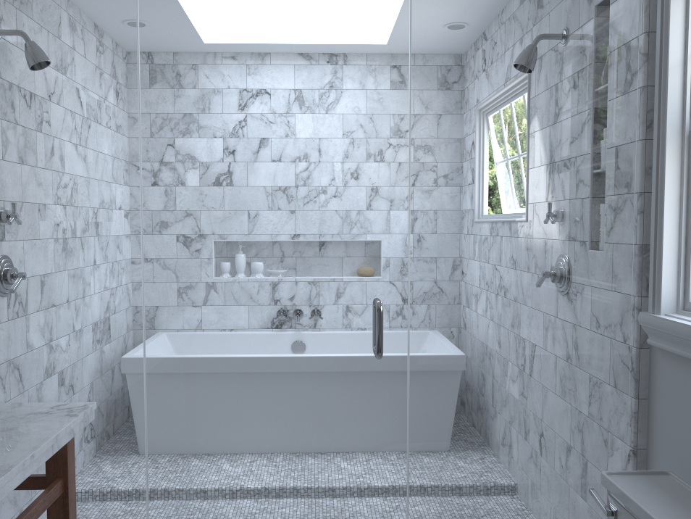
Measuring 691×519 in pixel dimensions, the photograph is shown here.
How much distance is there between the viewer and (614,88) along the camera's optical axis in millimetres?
5366

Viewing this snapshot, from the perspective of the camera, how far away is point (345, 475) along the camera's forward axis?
4591 mm

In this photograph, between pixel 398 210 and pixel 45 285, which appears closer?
pixel 45 285

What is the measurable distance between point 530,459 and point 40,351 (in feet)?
12.2

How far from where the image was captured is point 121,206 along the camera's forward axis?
617 cm

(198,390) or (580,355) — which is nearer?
(580,355)

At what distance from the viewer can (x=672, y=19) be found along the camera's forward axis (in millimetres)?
1869

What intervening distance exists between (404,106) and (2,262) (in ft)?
13.7

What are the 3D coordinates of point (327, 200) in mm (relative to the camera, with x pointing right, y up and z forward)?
(-177, 587, 6397)

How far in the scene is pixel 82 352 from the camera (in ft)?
16.7

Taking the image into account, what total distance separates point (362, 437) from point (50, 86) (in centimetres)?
409

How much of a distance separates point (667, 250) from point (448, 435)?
3552 mm

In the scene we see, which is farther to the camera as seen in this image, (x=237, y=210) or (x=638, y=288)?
(x=237, y=210)

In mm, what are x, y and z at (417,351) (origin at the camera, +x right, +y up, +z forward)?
(667, -849, 5954)

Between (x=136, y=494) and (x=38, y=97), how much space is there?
11.3 ft

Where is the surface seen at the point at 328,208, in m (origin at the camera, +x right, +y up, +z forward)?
(-0.17, 0.51, 6.36)

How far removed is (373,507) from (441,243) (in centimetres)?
285

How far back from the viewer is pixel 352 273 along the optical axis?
246 inches

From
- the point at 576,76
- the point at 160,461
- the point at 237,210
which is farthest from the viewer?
the point at 237,210

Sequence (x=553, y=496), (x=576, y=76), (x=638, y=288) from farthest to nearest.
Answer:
(x=576, y=76) → (x=553, y=496) → (x=638, y=288)

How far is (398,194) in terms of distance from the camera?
6515 mm

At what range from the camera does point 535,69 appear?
19.6ft

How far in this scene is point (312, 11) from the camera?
273 inches
